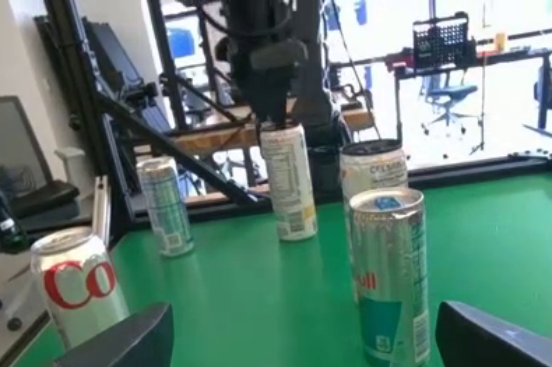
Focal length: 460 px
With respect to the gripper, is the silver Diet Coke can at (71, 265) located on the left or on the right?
That's left.
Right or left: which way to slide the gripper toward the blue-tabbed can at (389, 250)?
Right, that's it.
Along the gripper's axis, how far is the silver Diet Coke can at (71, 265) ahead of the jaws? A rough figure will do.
Something like 250mm.
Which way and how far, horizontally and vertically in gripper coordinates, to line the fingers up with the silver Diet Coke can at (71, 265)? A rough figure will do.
Move 177mm left and 88mm down.
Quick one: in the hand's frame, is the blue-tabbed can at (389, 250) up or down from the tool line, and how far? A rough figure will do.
The gripper should go 57mm down.
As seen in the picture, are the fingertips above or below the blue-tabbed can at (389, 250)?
In the picture, the fingertips are below the blue-tabbed can at (389, 250).
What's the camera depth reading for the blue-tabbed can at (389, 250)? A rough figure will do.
Roughly 321mm from the viewpoint.
